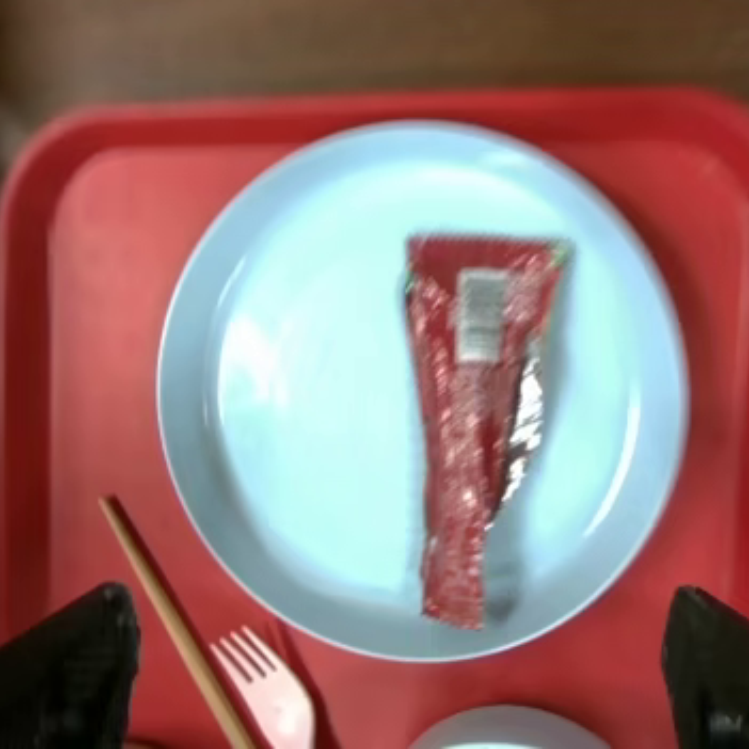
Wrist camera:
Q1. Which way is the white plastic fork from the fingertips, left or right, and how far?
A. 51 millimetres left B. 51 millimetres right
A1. A

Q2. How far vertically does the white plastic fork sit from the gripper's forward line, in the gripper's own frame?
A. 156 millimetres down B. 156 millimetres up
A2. A

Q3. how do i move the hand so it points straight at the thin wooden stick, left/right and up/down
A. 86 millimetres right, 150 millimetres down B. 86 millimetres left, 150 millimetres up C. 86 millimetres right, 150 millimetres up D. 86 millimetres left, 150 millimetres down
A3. D

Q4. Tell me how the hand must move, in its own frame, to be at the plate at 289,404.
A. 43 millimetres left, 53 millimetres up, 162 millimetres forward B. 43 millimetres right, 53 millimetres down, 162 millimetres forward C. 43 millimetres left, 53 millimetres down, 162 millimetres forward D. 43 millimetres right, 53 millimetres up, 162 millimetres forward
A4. C

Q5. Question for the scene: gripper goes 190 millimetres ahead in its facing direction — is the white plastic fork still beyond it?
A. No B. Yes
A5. A

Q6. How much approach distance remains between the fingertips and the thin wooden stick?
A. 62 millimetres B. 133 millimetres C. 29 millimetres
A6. B

